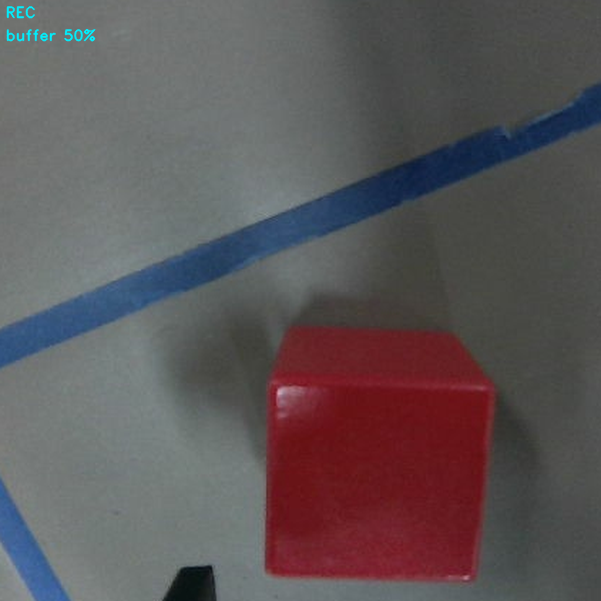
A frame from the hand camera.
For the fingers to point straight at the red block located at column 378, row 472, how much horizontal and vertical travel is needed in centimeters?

Left by 0.9cm / up by 3.0cm

